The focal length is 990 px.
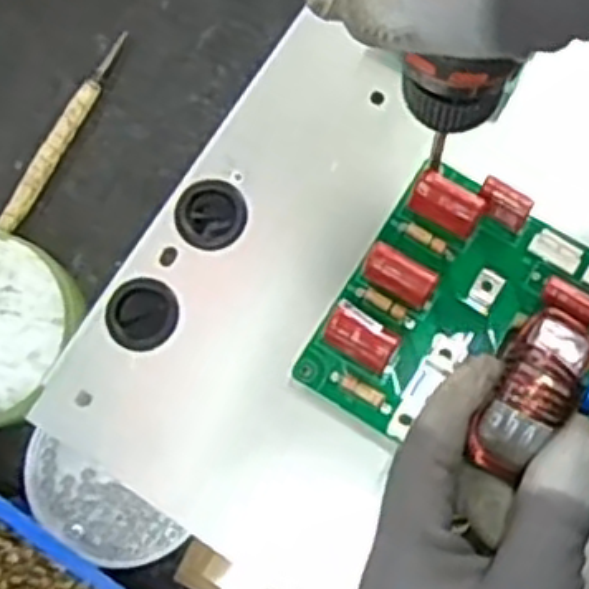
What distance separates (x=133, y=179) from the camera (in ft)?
1.875

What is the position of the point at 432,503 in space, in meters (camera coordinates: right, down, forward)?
(0.045, 0.068, 0.325)

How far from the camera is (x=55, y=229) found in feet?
1.859

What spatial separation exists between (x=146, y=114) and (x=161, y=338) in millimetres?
210

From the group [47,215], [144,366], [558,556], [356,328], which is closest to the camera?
[558,556]

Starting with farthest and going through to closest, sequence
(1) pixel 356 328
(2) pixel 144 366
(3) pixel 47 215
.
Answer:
(3) pixel 47 215 → (2) pixel 144 366 → (1) pixel 356 328

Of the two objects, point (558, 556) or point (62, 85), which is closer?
point (558, 556)

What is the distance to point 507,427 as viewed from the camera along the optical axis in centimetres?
32.5

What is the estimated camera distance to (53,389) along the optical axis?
40.6 cm

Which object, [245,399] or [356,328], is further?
[245,399]

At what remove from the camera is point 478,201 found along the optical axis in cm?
37.0

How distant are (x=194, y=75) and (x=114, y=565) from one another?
27.6cm

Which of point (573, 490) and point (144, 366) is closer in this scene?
point (573, 490)

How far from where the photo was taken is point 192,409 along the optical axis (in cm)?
40.4

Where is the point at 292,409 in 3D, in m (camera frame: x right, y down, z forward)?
(-0.001, 0.047, 0.407)

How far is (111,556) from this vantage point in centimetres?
52.3

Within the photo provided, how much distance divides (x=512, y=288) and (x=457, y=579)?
118 mm

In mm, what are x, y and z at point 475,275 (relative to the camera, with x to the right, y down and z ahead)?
(71, -8, 383)

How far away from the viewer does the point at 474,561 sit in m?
0.319

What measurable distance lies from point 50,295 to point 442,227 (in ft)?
0.770

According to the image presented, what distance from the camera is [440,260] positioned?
1.255ft

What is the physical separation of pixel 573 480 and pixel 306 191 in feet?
0.553

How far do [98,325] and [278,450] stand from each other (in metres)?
0.089
